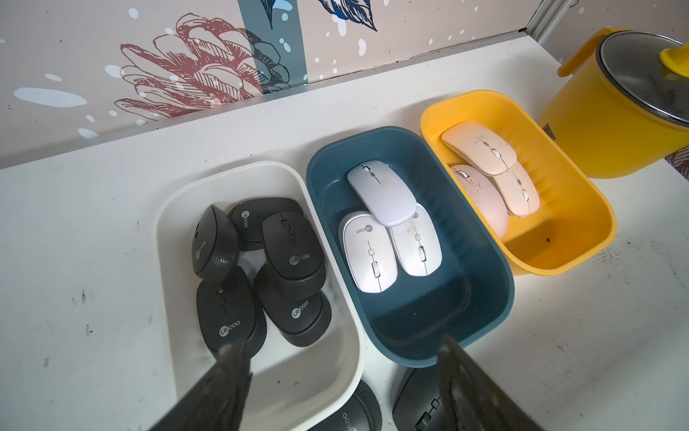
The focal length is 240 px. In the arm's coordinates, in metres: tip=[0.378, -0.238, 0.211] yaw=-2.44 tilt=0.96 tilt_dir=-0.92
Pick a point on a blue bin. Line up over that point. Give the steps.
Blue bin: at (503, 284)
Where the gripper would land: (330, 348)
Offset right in the picture: about 0.176 m
Offset up in the picture: about 0.054 m
Picture right, in the arm's axes = (cos(yaw), sin(yaw)) = (cos(-2.44), sin(-2.44)) = (-0.764, -0.645)
Picture up, in the arm's axes = (-sin(yaw), cos(yaw)) = (0.645, -0.764)
Move = offset right * picture right + offset up * picture up = 0.176 * (-0.764, -0.645) + 0.054 * (0.645, -0.764) = (-0.100, -0.155) m
Target = tip + move = (0.378, -0.238) + (-0.100, -0.155) = (0.278, -0.393) m
Distance to move = sqrt((-0.100)^2 + (-0.155)^2) = 0.184 m
Already lined up (within 0.02 m)? 0.184 >= 0.02, so no
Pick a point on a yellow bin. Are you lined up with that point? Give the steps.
Yellow bin: at (581, 209)
Where the gripper would land: (330, 348)
Offset right in the picture: about 0.324 m
Offset up in the picture: about 0.149 m
Picture right, in the arm's axes = (cos(yaw), sin(yaw)) = (cos(-2.44), sin(-2.44)) = (-0.764, -0.645)
Picture up, in the arm's axes = (-sin(yaw), cos(yaw)) = (0.645, -0.764)
Move = offset right * picture right + offset up * picture up = 0.324 * (-0.764, -0.645) + 0.149 * (0.645, -0.764) = (-0.151, -0.323) m
Target = tip + move = (0.378, -0.238) + (-0.151, -0.323) = (0.227, -0.561) m
Distance to move = sqrt((-0.151)^2 + (-0.323)^2) = 0.357 m
Lined up (within 0.02 m)? 0.357 >= 0.02, so no
